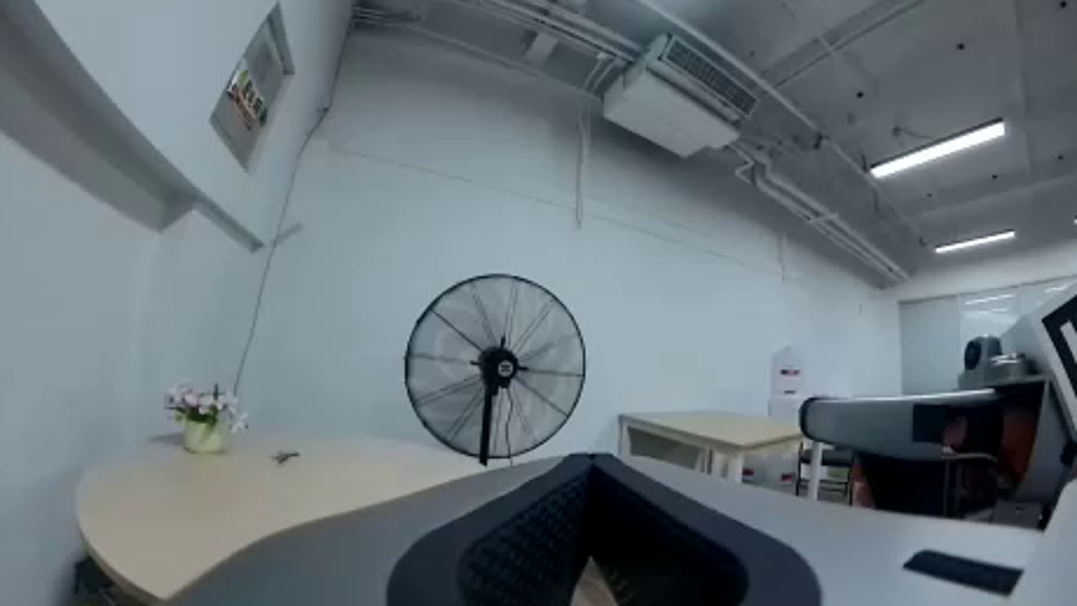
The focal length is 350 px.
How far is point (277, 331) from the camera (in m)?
1.519
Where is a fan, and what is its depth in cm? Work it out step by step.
Position in the image: (495, 366)
Opposite edges: (415, 327), (574, 406)
Apparent size = √((574 - 415)² + (406 - 327)²) = 178 px
Real size ≈ 77.8 cm
Distance = focal length · real size / apparent size = 350 · 77.8 / 178 = 153.0 cm
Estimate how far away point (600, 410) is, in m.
2.375
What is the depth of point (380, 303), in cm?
182.0
